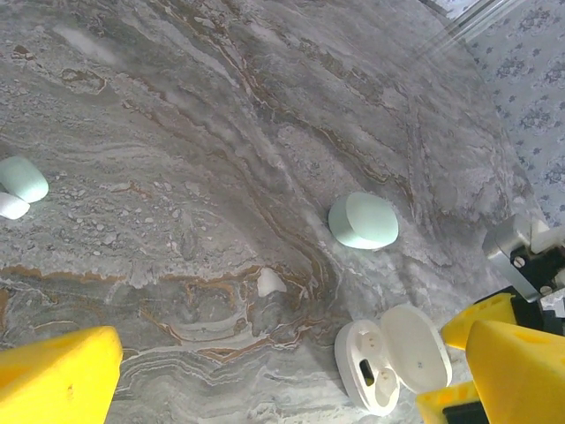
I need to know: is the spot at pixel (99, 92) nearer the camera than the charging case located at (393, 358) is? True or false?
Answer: True
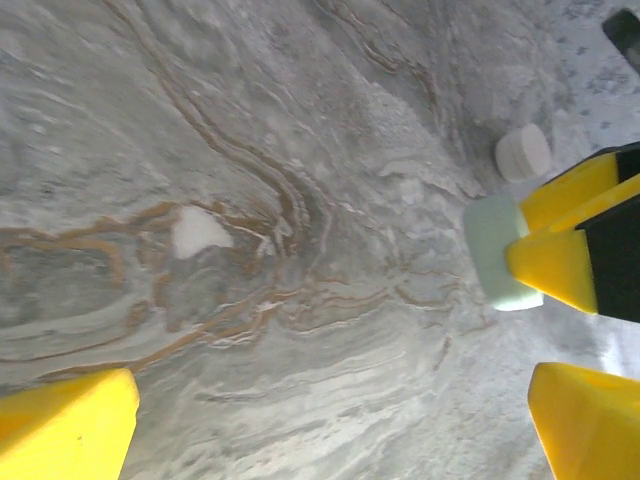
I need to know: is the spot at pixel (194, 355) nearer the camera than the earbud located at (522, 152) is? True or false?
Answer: True
